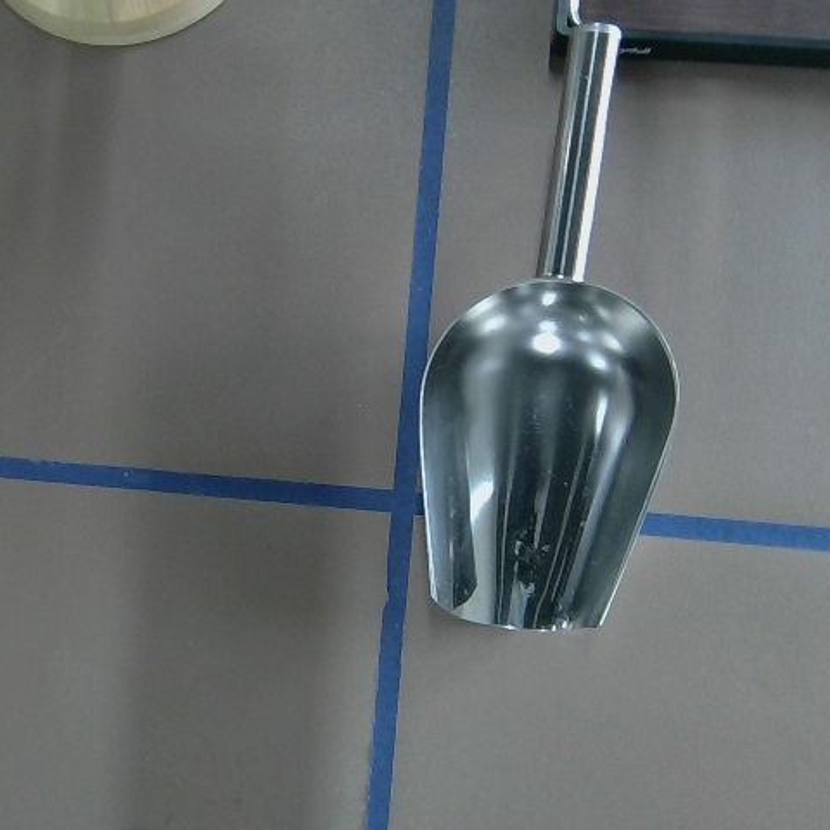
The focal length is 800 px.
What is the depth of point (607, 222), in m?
0.352
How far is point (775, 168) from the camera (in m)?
0.346
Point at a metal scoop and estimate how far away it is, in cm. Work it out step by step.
Location: (549, 393)
Edges: (476, 305), (671, 360)
Size in the image = √((671 - 476)² + (360 - 305)²) = 203 px
Actual size ≈ 7.6 cm
Distance from the camera = focal length × actual size / size in the image = 800 × 7.6 / 203 = 30.0 cm
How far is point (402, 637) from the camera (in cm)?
35.3
